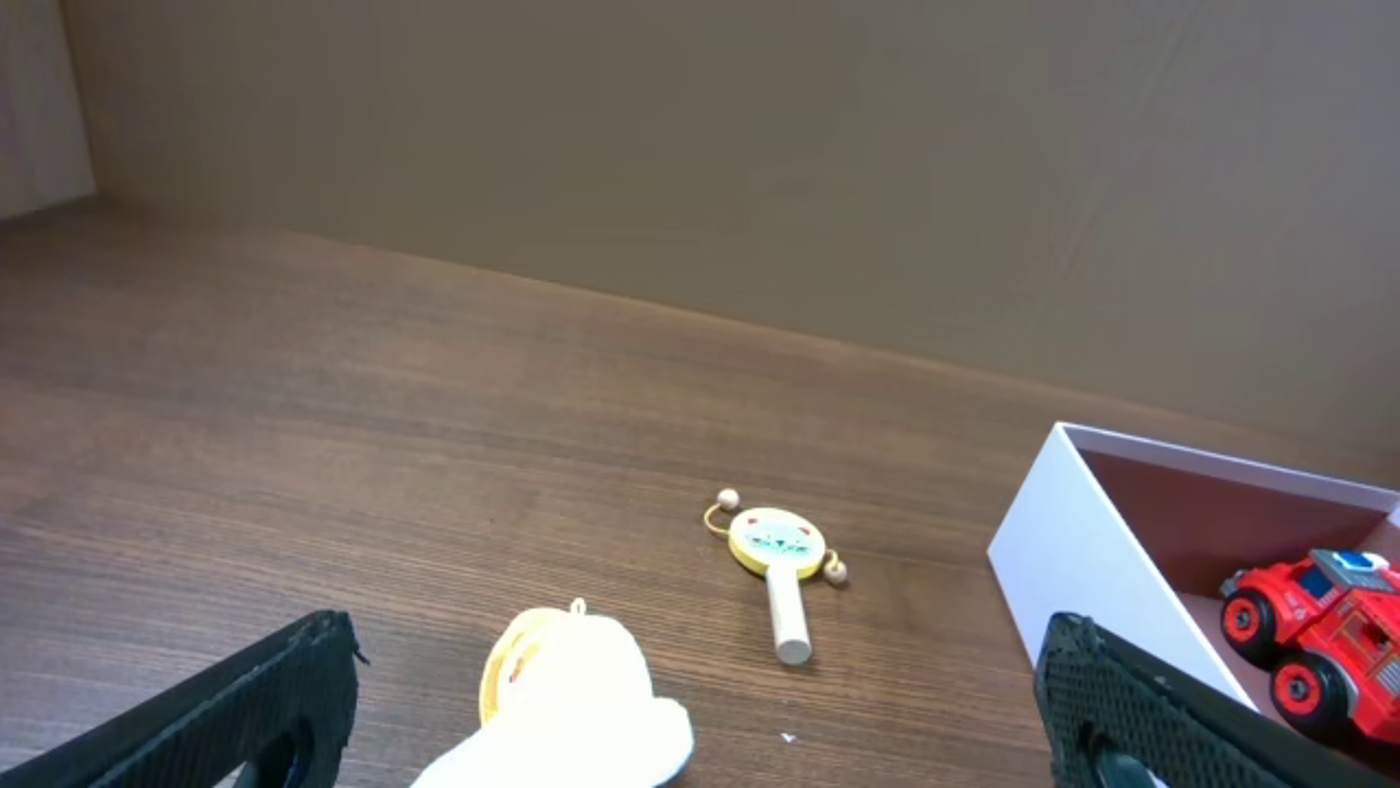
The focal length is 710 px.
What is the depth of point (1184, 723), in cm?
6.7
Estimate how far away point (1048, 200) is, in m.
0.556
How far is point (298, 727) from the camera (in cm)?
8.2
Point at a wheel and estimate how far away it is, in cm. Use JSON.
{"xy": [1247, 613], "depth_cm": 36.9}
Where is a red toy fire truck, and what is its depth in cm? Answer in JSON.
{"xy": [1309, 613], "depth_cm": 33.8}
